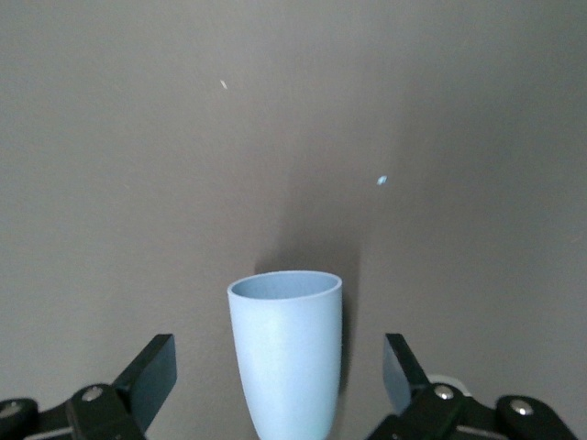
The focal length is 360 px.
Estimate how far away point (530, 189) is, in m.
0.287
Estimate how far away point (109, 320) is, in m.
0.280
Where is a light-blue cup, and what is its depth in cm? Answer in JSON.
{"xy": [286, 313], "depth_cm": 20.4}
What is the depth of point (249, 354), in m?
0.215
